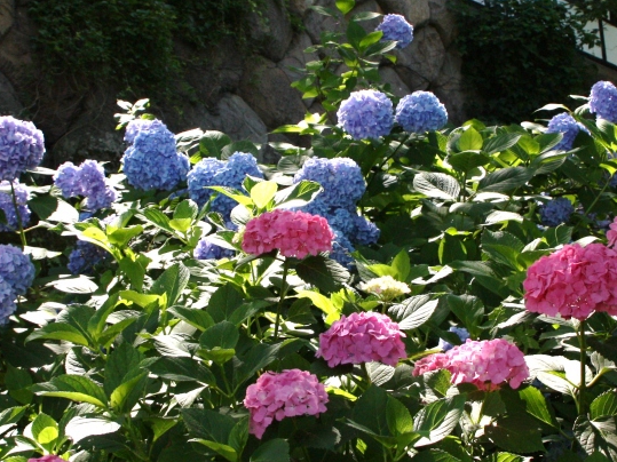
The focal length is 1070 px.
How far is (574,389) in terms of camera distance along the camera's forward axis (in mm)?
2030

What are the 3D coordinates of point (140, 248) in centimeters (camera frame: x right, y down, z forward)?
(-49, 5, 309)

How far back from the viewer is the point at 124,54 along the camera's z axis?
7513mm

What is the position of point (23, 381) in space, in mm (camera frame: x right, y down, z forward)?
(-592, 311, 2229)

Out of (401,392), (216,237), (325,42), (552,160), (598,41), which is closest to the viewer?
(401,392)

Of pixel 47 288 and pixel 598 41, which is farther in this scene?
pixel 598 41

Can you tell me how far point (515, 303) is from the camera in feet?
7.31

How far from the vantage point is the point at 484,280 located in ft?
7.62

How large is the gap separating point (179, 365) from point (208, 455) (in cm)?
18

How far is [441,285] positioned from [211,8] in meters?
6.15

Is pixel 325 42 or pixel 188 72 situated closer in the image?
pixel 325 42

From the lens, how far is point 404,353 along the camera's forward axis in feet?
6.47

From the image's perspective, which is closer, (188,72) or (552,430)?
(552,430)

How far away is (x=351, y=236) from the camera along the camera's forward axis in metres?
2.87

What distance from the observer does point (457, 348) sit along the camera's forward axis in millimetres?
2028

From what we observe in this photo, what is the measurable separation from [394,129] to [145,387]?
201 cm

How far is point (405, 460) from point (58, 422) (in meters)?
0.77

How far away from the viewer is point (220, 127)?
832 cm

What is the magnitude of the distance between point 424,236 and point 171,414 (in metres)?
1.27

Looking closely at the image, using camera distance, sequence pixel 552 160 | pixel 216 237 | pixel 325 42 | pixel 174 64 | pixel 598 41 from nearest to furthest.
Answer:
pixel 216 237 < pixel 552 160 < pixel 325 42 < pixel 174 64 < pixel 598 41

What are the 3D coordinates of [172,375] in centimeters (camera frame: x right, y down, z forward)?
(-24, 25, 187)

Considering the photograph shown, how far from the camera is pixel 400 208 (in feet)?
10.8

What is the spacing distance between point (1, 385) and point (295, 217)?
3.35 feet
